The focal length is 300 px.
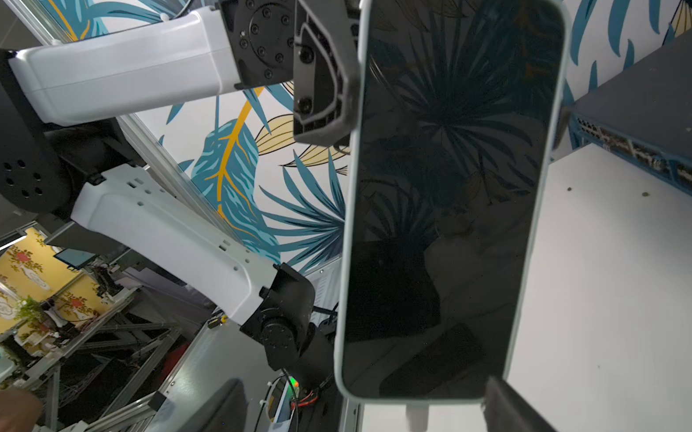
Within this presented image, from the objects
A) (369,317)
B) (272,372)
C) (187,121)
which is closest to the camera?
(369,317)

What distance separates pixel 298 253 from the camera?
2.388 feet

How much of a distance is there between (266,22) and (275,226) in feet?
1.757

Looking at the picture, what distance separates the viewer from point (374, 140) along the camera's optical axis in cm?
9.9

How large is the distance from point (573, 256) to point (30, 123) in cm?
50.5

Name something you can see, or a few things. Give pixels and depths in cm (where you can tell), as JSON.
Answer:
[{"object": "phone", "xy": [445, 193], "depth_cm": 10.3}, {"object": "plug", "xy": [417, 417]}]

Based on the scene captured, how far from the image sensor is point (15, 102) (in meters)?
0.236

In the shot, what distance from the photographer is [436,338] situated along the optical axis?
0.111m

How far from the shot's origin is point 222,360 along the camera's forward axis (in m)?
0.639

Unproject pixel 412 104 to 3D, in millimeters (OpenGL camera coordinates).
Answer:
(22, 34, -97)

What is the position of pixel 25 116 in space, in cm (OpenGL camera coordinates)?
(-24.1, 7.0, -24.1)

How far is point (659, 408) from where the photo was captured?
0.599 feet

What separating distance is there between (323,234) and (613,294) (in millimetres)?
529

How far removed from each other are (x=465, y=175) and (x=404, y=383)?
78mm

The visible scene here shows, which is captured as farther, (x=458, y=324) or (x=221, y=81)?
(x=221, y=81)

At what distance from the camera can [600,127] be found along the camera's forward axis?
0.398 metres

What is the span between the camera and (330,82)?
11.4 centimetres

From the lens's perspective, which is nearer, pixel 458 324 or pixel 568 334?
pixel 458 324
